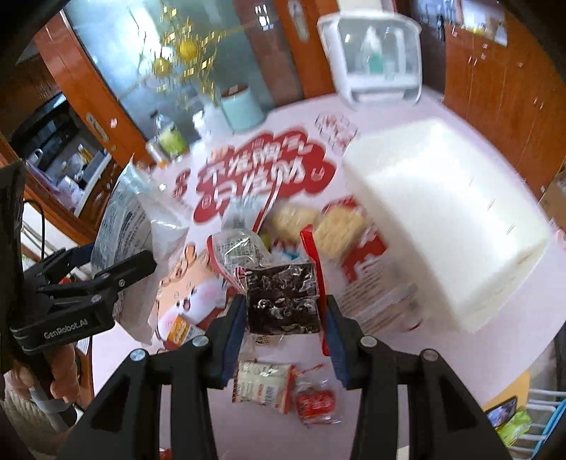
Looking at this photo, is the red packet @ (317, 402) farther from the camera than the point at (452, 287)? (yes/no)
no
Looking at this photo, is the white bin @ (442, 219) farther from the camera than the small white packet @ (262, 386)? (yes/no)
yes
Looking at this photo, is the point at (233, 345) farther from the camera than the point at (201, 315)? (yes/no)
no
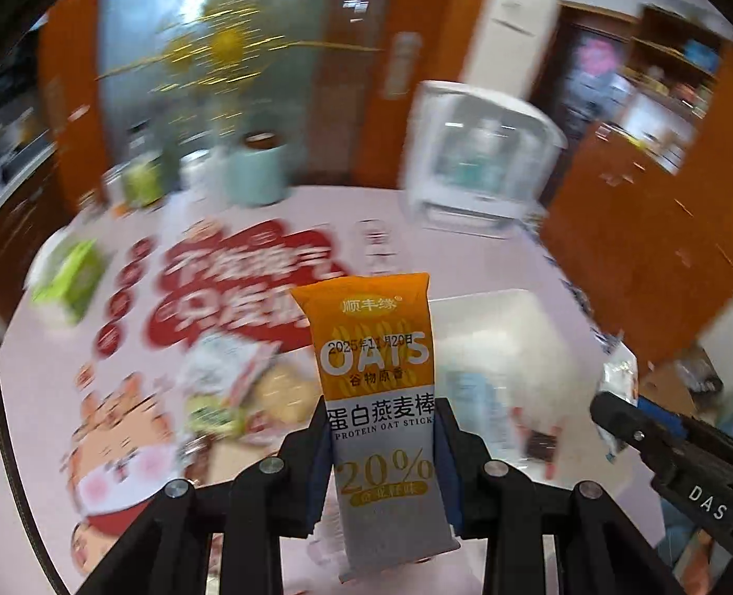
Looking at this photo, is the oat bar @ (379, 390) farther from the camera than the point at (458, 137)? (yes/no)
no
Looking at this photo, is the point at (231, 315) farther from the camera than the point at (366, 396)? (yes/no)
yes
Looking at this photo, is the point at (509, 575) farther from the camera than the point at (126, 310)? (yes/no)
no
